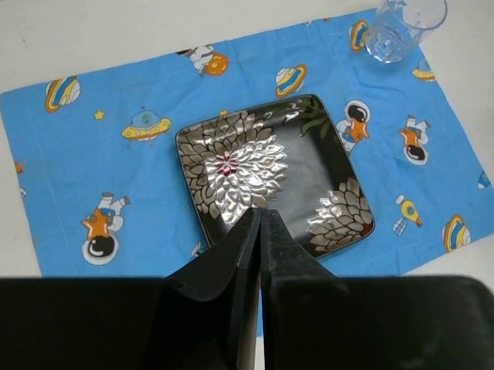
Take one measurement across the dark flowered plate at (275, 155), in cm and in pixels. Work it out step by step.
Actual size ≈ 19.0 cm
Edge pixels: (197, 211), (347, 159)
Size in the image = √((347 - 197)² + (211 - 159)²) = 159 px
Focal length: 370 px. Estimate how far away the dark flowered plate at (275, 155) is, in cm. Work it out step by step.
Distance from the camera = focal length · actual size / size in the image = 370 · 19.0 / 159 = 44.2 cm
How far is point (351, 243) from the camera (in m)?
0.416
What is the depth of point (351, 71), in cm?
51.0
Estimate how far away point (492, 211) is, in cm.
49.1
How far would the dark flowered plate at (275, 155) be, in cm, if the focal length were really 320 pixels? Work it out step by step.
Distance from the camera = focal length · actual size / size in the image = 320 · 19.0 / 159 = 38.2 cm
